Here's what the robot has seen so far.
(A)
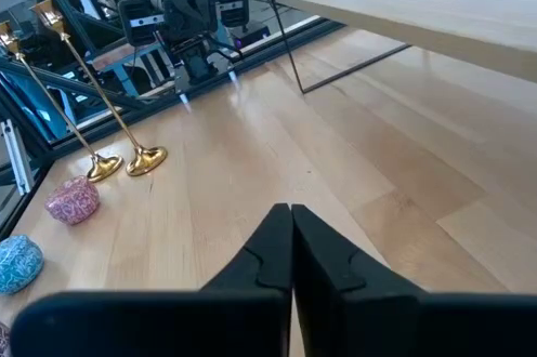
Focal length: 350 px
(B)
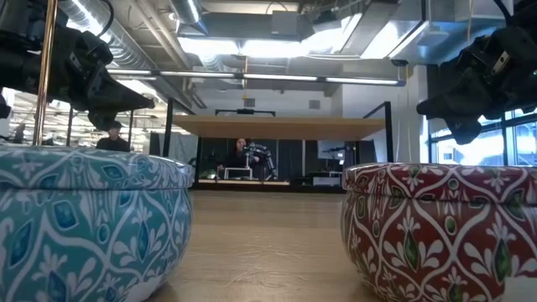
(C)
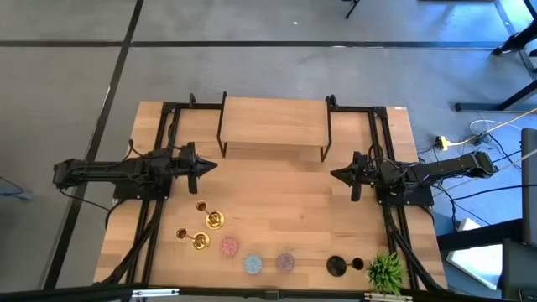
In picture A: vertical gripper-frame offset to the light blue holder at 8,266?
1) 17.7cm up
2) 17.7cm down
2) 17.7cm down
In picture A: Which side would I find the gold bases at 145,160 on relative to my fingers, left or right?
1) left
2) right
1) left
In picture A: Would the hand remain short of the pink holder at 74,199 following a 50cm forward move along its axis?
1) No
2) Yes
1) No
